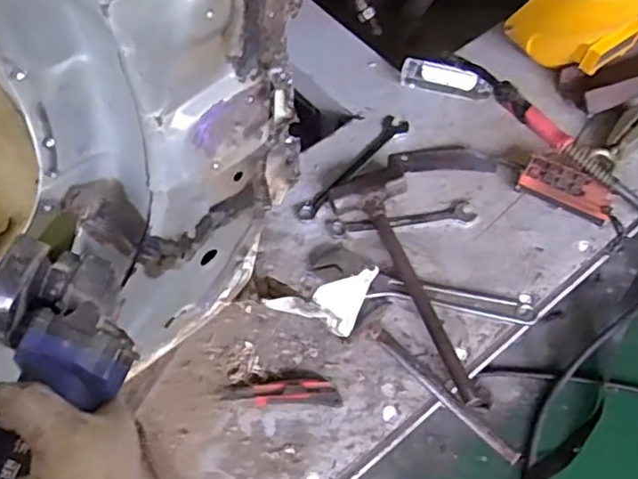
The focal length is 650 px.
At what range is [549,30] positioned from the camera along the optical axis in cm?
116.5

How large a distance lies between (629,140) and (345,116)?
528 millimetres

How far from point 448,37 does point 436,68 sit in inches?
25.13

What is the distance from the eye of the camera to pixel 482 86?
124.3cm

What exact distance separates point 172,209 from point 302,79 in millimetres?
900

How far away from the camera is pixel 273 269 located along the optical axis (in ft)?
3.660

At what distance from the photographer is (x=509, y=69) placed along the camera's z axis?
128.7cm

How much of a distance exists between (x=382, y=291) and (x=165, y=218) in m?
0.592

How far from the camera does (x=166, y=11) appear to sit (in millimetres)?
370

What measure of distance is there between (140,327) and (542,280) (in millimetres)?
702

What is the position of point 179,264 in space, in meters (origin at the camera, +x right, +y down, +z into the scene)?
(-0.119, 0.022, 0.561)

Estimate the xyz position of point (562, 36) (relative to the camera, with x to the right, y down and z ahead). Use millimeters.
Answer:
(445, -371, 1163)

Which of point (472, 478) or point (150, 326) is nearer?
point (150, 326)

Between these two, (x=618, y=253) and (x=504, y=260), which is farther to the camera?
(x=618, y=253)

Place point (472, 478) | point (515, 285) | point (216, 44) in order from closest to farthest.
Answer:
point (216, 44)
point (515, 285)
point (472, 478)

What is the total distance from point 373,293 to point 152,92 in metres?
0.687

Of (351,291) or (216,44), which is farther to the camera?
(351,291)

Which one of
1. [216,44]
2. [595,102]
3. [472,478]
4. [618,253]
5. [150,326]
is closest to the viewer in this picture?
[216,44]

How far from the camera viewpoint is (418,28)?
1881mm

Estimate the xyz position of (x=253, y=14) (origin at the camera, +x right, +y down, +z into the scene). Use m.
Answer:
(-0.042, -0.144, 0.419)

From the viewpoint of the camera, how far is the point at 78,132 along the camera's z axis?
47.7cm

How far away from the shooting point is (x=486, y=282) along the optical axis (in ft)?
3.427

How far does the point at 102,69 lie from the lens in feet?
1.459
